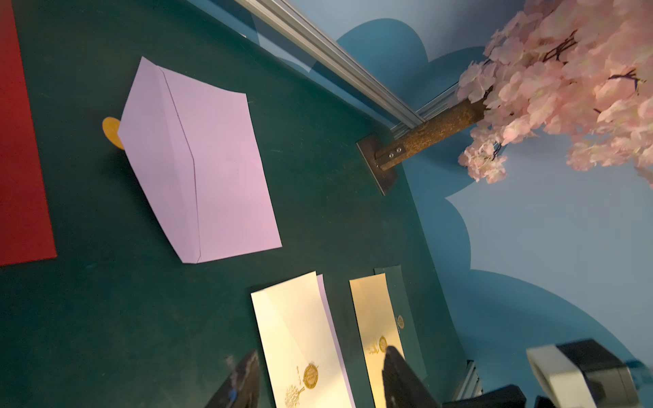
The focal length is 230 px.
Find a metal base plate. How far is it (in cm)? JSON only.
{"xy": [370, 145], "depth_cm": 59.3}
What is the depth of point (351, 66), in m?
0.430
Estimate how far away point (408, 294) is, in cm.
51.4
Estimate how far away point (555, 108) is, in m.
0.364
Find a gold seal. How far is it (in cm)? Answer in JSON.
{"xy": [311, 370], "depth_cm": 28.5}
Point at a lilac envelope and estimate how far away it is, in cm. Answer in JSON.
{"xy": [184, 131], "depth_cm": 25.7}
